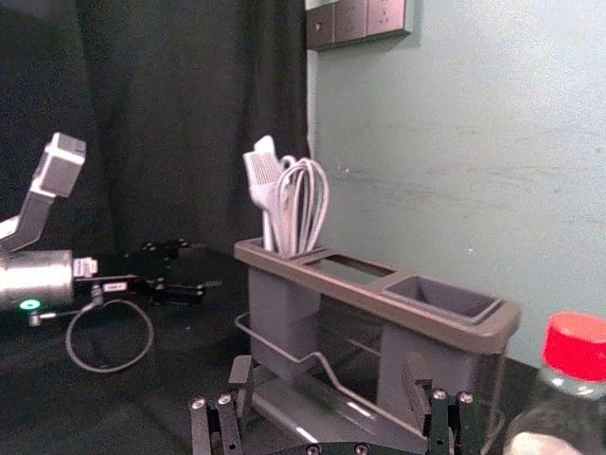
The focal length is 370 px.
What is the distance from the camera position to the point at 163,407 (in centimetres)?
36.9

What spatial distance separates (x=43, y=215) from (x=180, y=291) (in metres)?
0.148

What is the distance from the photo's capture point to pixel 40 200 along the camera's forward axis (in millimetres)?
321

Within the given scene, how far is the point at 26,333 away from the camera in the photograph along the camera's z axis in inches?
19.50

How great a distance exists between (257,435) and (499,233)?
601mm

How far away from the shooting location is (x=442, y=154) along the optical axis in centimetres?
77.0

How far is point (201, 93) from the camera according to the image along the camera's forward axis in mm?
850

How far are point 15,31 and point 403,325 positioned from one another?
0.792 m

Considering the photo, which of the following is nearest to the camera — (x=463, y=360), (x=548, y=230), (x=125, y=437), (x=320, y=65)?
(x=463, y=360)

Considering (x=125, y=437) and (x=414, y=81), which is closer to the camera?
(x=125, y=437)

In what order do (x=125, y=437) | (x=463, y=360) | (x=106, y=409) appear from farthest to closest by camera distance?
(x=106, y=409) → (x=125, y=437) → (x=463, y=360)

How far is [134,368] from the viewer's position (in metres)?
0.425

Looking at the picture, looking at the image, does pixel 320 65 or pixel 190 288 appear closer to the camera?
pixel 190 288

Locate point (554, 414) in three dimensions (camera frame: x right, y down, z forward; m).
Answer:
(0.132, 0.097, 0.193)

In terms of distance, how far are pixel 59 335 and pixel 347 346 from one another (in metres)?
0.383

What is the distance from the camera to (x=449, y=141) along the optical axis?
29.80 inches

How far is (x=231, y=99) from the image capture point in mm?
887

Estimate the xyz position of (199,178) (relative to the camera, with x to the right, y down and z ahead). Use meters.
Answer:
(-0.248, -0.120, 0.898)

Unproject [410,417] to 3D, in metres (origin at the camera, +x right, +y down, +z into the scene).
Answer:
(0.073, 0.128, 0.250)

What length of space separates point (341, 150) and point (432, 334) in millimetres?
771

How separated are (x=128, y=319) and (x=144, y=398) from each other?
0.182 metres

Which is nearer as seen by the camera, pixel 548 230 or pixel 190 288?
pixel 190 288

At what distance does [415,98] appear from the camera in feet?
2.588
